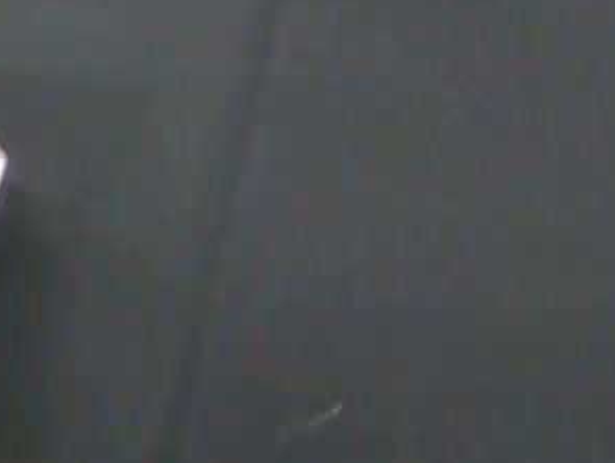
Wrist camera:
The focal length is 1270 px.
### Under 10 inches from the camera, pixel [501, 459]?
Nope

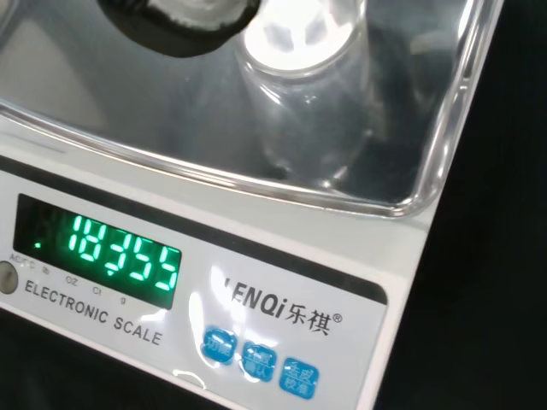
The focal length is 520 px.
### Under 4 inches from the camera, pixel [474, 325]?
Nope

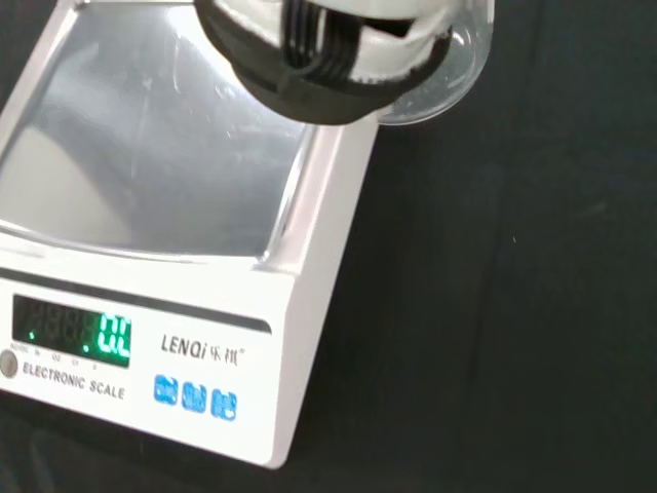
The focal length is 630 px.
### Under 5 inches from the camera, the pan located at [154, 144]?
Nope

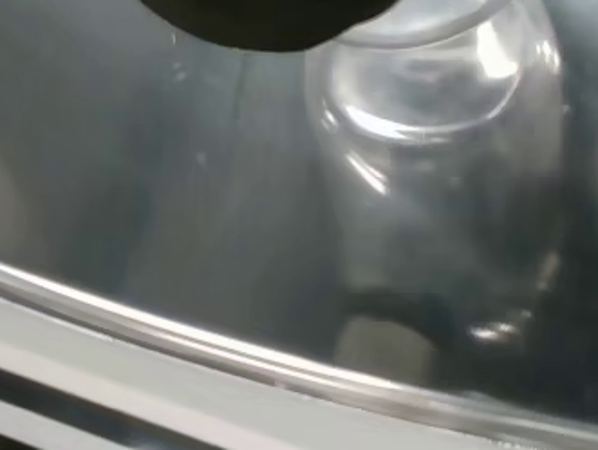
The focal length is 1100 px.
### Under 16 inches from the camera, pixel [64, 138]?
Yep

